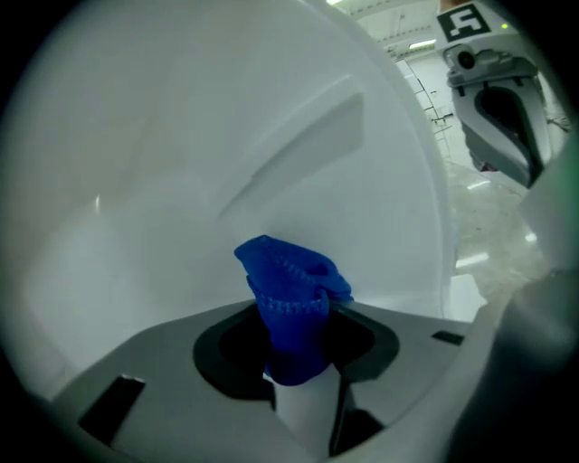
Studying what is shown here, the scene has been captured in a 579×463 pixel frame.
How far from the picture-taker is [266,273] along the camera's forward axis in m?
0.07

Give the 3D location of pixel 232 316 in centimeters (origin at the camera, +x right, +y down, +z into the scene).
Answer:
(-3.0, 4.5, 6.0)

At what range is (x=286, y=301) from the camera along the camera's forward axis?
0.209ft

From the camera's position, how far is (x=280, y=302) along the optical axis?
0.207 feet

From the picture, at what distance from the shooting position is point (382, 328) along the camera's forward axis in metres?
0.04

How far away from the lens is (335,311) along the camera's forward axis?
0.07 meters

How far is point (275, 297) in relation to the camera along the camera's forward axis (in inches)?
2.57

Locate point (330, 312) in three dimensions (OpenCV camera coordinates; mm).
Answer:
(23, 47, 70)

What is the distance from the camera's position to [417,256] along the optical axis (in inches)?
2.71

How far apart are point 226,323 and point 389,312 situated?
0.08 meters

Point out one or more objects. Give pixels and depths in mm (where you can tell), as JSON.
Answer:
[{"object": "blue cloth", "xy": [292, 297], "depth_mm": 65}, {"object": "white inner wall", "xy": [180, 163]}]

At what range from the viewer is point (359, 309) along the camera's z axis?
6.4 centimetres

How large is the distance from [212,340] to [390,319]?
79mm
